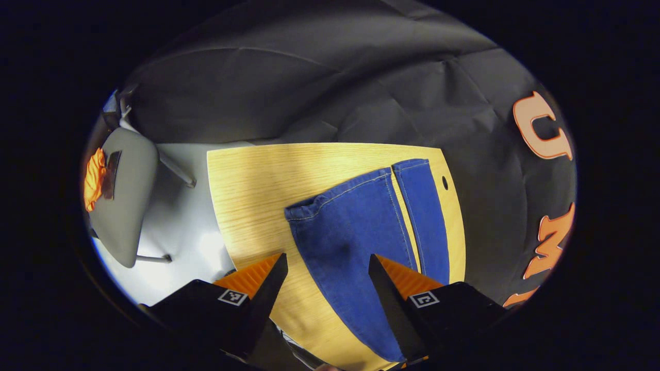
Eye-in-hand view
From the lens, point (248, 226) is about 15.0 cm away.
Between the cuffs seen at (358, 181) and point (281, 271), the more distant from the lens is the cuffs seen at (358, 181).
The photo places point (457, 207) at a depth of 54.2 cm.
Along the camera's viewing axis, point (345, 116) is 70.7 cm out.
